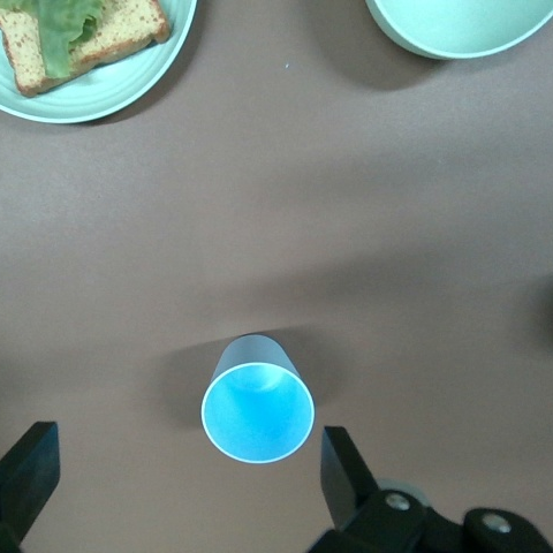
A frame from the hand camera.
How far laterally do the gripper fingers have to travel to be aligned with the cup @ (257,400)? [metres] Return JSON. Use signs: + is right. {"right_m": 0.042}
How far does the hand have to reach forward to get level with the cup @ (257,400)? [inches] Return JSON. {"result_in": 8.3}
